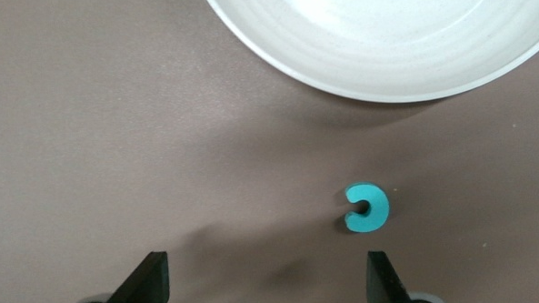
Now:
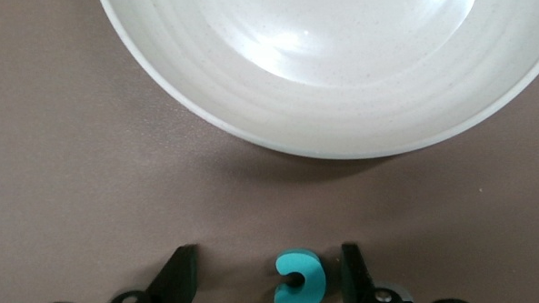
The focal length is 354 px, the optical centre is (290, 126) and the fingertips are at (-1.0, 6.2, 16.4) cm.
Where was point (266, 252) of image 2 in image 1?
[334, 187]
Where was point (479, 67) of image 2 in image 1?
[514, 19]
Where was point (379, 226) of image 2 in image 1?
[429, 161]
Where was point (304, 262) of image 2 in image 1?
[369, 191]
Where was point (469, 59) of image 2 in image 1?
[505, 13]
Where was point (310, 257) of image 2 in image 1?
[374, 187]
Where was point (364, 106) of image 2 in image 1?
[414, 59]
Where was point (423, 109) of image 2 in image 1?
[466, 58]
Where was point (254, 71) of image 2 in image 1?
[318, 33]
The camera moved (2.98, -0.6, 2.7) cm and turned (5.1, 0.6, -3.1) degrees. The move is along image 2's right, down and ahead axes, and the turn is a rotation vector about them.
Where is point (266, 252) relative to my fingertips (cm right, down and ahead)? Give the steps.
In image 1: (334, 187)
Lens distortion: small
Corrected for the turn = (334, 187) rotated by (-5.1, -0.6, 3.1) degrees = (327, 222)
Shift in x = 327 - 266 = 61 px
Pixels from centre = 327 - 290 = 37 px
Depth = (focal length · move right - pixels from centre · move ahead) / shift = (354 · 2.98 - 37 · 2.7) / 61 = (1054.92 - 99.9) / 61 = 955.02 / 61 = 15.7 cm
Right of the camera = (x - centre x) · depth / focal length = (266 - 290) · 15.7 / 354 = -1.1 cm
Down from the camera = (y - centre y) · depth / focal length = (252 - 126) · 15.7 / 354 = 5.6 cm
Offset = (right, down, depth) - fingertips = (-1.1, 5.6, 15.7) - (-1.0, 6.2, 16.4) = (-0.1, -0.6, -0.7) cm
If I closed now, would that point be between the fingertips? yes
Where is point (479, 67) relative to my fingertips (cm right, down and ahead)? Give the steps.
In image 1: (514, 19)
Lens distortion: small
Corrected for the turn = (514, 19) rotated by (-5.1, -0.6, 3.1) degrees = (509, 65)
Shift in x = 509 - 479 = 30 px
Pixels from centre = 509 - 290 = 219 px
Depth = (focal length · move right - pixels from centre · move ahead) / shift = (354 · 2.98 - 219 · 2.7) / 30 = (1054.92 - 591.3) / 30 = 463.62 / 30 = 15.5 cm
Right of the camera = (x - centre x) · depth / focal length = (479 - 290) · 15.5 / 354 = 8.3 cm
Down from the camera = (y - centre y) · depth / focal length = (67 - 126) · 15.5 / 354 = -2.6 cm
Offset = (right, down, depth) - fingertips = (8.3, -2.6, 15.5) - (-1.0, 6.2, 16.4) = (9.3, -8.8, -0.9) cm
If I closed now, would that point be between the fingertips? no
